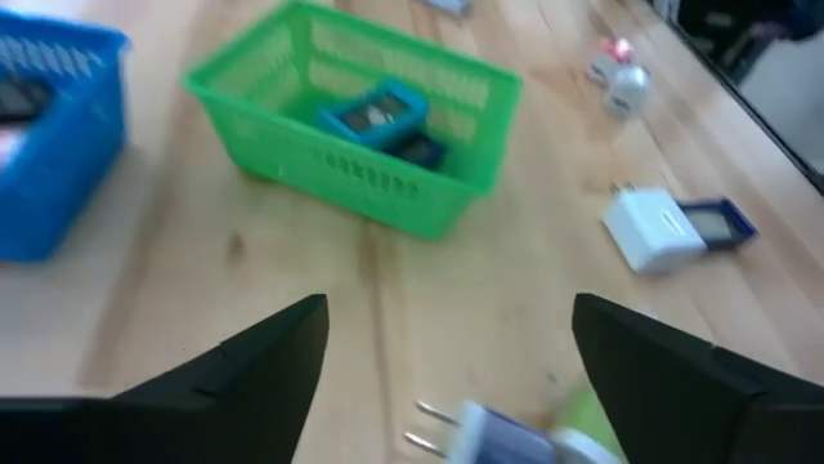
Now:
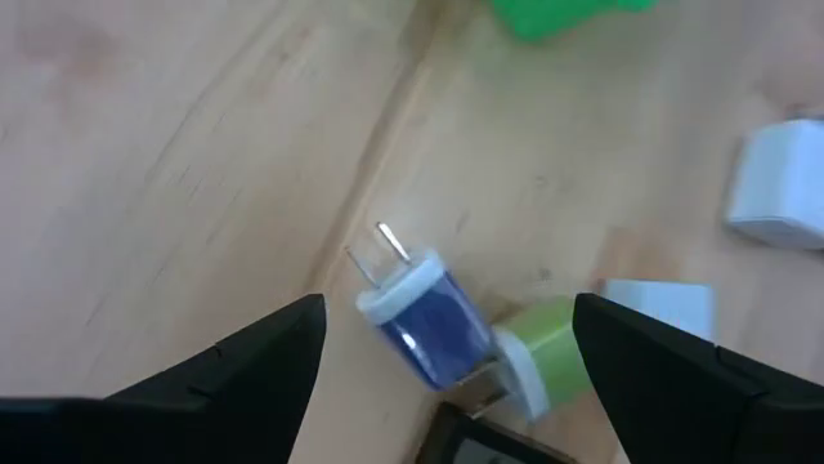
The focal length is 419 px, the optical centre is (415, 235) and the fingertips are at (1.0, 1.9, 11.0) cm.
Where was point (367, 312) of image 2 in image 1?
out of view
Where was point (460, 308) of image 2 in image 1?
[516, 431]
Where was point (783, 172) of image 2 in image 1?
[635, 224]
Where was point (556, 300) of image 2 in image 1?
[573, 393]
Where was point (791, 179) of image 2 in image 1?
[642, 226]
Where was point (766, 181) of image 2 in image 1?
[632, 234]
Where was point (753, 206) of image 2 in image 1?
[640, 253]
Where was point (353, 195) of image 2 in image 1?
[386, 396]
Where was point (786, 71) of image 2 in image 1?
[591, 175]
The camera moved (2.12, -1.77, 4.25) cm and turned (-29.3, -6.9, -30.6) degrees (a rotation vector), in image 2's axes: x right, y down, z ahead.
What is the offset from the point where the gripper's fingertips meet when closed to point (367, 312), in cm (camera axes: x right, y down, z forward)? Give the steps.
In image 1: out of view, so can't triangulate
Depth by eye ≈ 11.8 cm
Right of the camera = (x - centre x) · depth / focal length = (367 - 415) · 11.8 / 419 = -1.4 cm
Down from the camera = (y - centre y) · depth / focal length = (312 - 235) · 11.8 / 419 = 2.2 cm
Offset = (right, down, depth) - fingertips = (-1.4, 2.2, 11.8) - (1.0, 1.9, 11.0) = (-2.4, 0.3, 0.8) cm
Between the fingers? maybe
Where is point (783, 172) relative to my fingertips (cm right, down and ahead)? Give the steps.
In image 1: (635, 224)
Lens distortion: small, but the parallax is too slight for a reliable depth
Depth by eye ≈ 16.7 cm
Right of the camera ≈ 14.9 cm
Down from the camera ≈ -2.6 cm
Offset = (right, down, depth) - fingertips = (14.9, -2.6, 16.7) - (1.0, 1.9, 11.0) = (13.9, -4.5, 5.7) cm
Between the fingers? no
